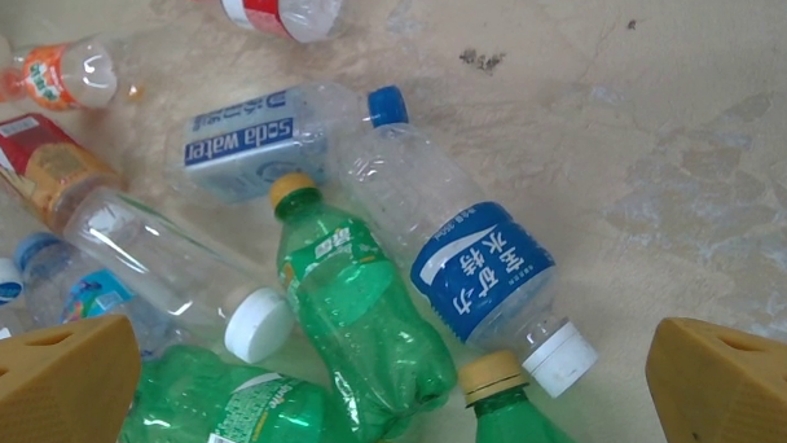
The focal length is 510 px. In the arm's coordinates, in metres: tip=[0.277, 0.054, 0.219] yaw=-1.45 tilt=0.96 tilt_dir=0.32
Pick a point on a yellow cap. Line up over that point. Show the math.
Yellow cap: at (492, 373)
Where the gripper would land: (491, 381)
Error right in the image ≈ 0.000 m
Error up in the image ≈ 0.003 m
Image right, in the arm's axes = (cos(yaw), sin(yaw)) = (cos(-1.45), sin(-1.45)) = (0.121, -0.993)
Image up, in the arm's axes = (-sin(yaw), cos(yaw)) = (0.993, 0.121)
Move = error right * image right + error up * image up = 0.000 * (0.121, -0.993) + 0.003 * (0.993, 0.121) = (0.003, 0.000) m
New position = tip + move = (0.277, 0.054) + (0.003, 0.000) = (0.280, 0.054) m
Distance to move = sqrt(0.003^2 + 0.000^2) = 0.003 m
Lined up to begin with (within 0.02 m)? 0.003 < 0.02, so yes
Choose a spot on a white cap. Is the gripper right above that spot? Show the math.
White cap: at (555, 365)
Where the gripper would land: (491, 381)
Error right in the image ≈ 0.029 m
Error up in the image ≈ 0.006 m
Image right, in the arm's axes = (cos(yaw), sin(yaw)) = (cos(-1.45), sin(-1.45)) = (0.121, -0.993)
Image up, in the arm's axes = (-sin(yaw), cos(yaw)) = (0.993, 0.121)
Move = error right * image right + error up * image up = 0.029 * (0.121, -0.993) + 0.006 * (0.993, 0.121) = (0.009, -0.028) m
New position = tip + move = (0.277, 0.054) + (0.009, -0.028) = (0.286, 0.026) m
Distance to move = sqrt(0.009^2 + (-0.028)^2) = 0.029 m
Lined up (within 0.02 m)? 0.029 >= 0.02, so no
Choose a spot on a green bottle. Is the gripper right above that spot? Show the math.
Green bottle: at (388, 363)
Where the gripper would land: (491, 381)
Error right in the image ≈ -0.046 m
Error up in the image ≈ 0.009 m
Image right, in the arm's axes = (cos(yaw), sin(yaw)) = (cos(-1.45), sin(-1.45)) = (0.121, -0.993)
Image up, in the arm's axes = (-sin(yaw), cos(yaw)) = (0.993, 0.121)
Move = error right * image right + error up * image up = -0.046 * (0.121, -0.993) + 0.009 * (0.993, 0.121) = (0.003, 0.047) m
New position = tip + move = (0.277, 0.054) + (0.003, 0.047) = (0.280, 0.101) m
Distance to move = sqrt(0.003^2 + 0.047^2) = 0.047 m
Lined up (within 0.02 m)? 0.047 >= 0.02, so no
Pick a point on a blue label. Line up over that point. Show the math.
Blue label: at (482, 255)
Where the gripper would land: (491, 381)
Error right in the image ≈ 0.002 m
Error up in the image ≈ 0.053 m
Image right, in the arm's axes = (cos(yaw), sin(yaw)) = (cos(-1.45), sin(-1.45)) = (0.121, -0.993)
Image up, in the arm's axes = (-sin(yaw), cos(yaw)) = (0.993, 0.121)
Move = error right * image right + error up * image up = 0.002 * (0.121, -0.993) + 0.053 * (0.993, 0.121) = (0.053, 0.004) m
New position = tip + move = (0.277, 0.054) + (0.053, 0.004) = (0.330, 0.058) m
Distance to move = sqrt(0.053^2 + 0.004^2) = 0.053 m
Lined up to begin with (within 0.02 m)? 0.053 >= 0.02, so no
